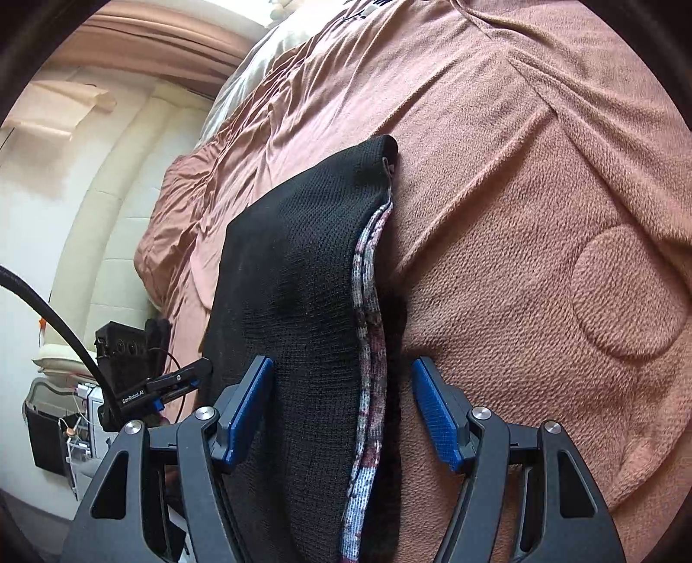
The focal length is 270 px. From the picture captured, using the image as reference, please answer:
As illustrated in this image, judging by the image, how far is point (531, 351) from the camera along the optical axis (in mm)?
85

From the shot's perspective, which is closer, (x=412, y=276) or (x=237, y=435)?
(x=237, y=435)

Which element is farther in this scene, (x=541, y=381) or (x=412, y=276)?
(x=412, y=276)

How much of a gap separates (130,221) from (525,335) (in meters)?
1.33

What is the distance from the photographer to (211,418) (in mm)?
72

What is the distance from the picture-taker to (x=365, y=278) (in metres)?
0.11

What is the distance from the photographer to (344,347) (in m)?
0.11

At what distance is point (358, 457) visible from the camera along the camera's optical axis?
0.307 ft

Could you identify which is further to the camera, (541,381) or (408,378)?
(408,378)

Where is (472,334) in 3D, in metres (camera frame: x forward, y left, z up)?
(0.103, -0.054, -0.018)

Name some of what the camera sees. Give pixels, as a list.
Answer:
- blanket [540, 195]
- cream padded headboard [108, 225]
- black bin [47, 438]

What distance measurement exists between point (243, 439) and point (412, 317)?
9.0 cm

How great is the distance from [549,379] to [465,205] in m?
0.09

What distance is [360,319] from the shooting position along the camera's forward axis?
0.351 feet

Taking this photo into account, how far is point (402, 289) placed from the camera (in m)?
0.13

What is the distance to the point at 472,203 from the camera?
0.384ft

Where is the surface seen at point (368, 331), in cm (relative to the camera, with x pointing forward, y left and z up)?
(10.7, -1.0, -1.5)

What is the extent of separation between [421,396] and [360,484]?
4.4cm
